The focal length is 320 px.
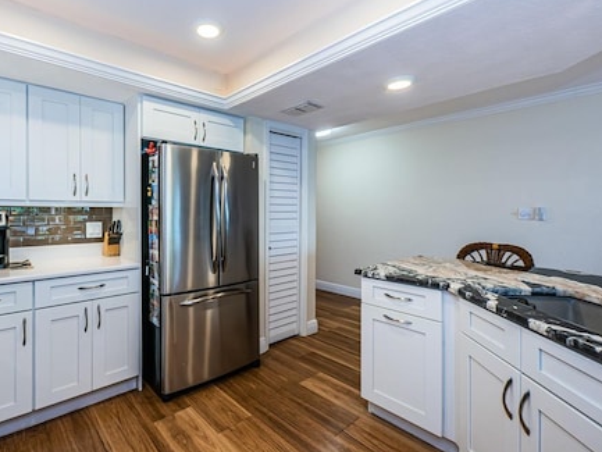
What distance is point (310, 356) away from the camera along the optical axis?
302cm

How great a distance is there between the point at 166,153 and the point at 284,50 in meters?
1.10

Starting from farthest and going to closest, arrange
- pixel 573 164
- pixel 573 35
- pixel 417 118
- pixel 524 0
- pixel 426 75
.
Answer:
pixel 417 118, pixel 573 164, pixel 426 75, pixel 573 35, pixel 524 0

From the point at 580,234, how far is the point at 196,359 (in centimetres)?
361

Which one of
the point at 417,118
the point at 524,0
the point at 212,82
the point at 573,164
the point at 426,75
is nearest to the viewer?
the point at 524,0

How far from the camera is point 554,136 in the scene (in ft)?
11.4

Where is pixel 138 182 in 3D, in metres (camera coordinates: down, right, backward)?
(-0.33, -1.23, -2.20)

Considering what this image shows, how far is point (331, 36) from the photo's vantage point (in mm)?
1953

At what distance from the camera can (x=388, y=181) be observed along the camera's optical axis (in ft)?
15.3

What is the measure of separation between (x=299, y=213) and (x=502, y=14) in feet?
7.31

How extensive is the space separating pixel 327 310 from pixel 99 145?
3.38 metres

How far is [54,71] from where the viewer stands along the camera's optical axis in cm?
175

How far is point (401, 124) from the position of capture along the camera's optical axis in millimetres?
4414

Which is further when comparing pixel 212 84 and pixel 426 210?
pixel 426 210

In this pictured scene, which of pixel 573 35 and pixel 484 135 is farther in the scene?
pixel 484 135

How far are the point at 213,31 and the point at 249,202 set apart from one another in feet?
4.07

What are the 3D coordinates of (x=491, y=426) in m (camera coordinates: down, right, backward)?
(0.88, 0.81, -1.56)

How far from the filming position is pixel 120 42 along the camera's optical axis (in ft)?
6.64

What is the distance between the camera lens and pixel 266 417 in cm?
208

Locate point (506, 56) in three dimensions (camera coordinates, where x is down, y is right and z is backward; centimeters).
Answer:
(-97, 114, -200)

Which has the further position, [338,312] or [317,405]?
[338,312]

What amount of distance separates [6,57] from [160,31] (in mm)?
913

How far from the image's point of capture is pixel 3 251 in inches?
71.6
